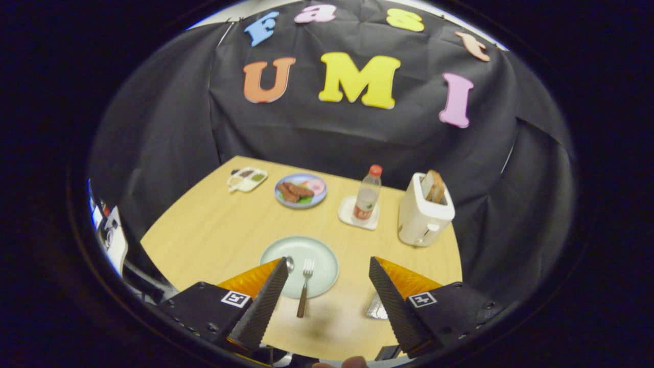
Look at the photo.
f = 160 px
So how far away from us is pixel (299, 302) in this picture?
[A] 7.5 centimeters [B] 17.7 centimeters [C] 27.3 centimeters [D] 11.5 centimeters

C

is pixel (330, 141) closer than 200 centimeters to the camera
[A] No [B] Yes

B

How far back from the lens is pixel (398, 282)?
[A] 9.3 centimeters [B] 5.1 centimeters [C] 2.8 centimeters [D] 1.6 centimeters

A

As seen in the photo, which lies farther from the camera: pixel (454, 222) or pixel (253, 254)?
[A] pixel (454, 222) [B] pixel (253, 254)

A

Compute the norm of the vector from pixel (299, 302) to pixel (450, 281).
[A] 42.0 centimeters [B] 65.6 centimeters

A

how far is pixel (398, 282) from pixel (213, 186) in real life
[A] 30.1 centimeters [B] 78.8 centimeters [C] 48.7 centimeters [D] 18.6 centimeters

B

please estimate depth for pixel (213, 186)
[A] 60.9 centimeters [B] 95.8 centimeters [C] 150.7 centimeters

A

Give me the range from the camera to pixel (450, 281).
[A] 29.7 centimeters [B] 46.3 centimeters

A

